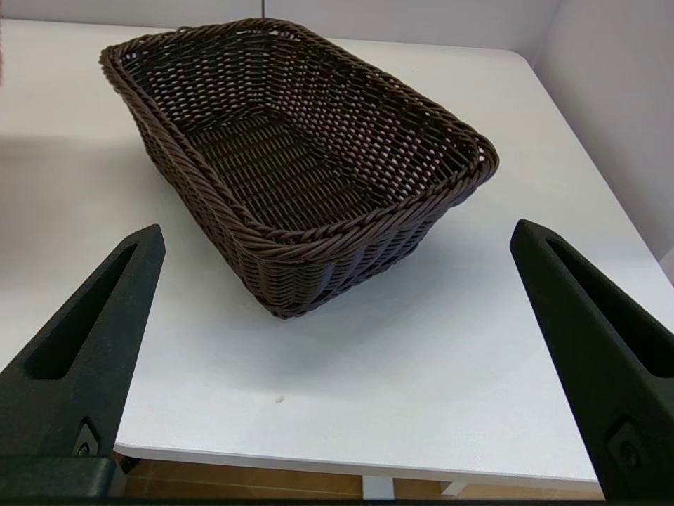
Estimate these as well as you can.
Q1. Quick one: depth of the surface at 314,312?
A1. 0.368 metres.

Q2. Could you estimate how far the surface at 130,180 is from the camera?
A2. 0.437 metres.

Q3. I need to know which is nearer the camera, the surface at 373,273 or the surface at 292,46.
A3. The surface at 373,273.

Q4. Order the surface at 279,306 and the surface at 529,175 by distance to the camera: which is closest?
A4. The surface at 279,306.

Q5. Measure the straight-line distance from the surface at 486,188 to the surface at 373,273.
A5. 0.226 metres.

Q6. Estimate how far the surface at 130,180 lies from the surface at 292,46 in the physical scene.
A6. 0.235 metres.

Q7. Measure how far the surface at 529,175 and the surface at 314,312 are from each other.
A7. 0.359 metres.

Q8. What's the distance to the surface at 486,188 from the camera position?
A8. 0.546 metres.

